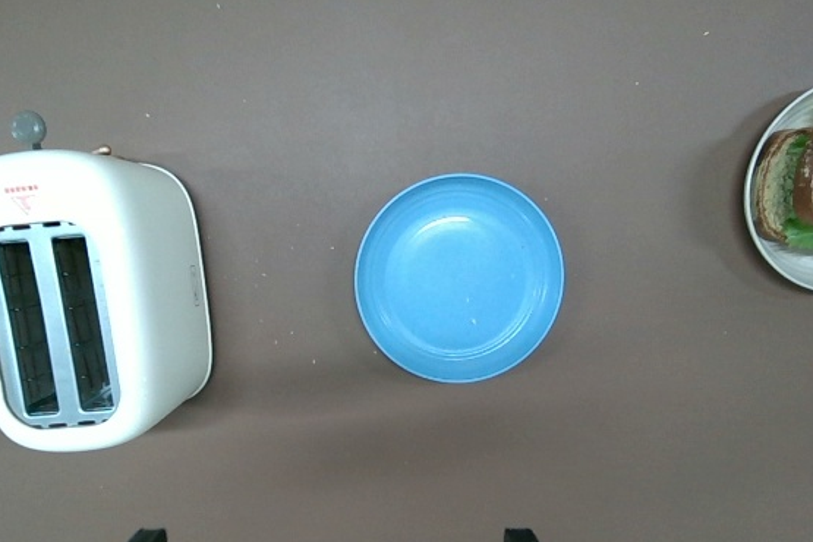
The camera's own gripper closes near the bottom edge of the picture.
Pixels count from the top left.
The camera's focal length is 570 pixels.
- the blue plate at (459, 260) relative offset (hand frame): right by 0.092 metres; up by 0.092 metres; forward by 0.398 metres
- gripper tip distance to the toaster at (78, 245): 0.348 metres
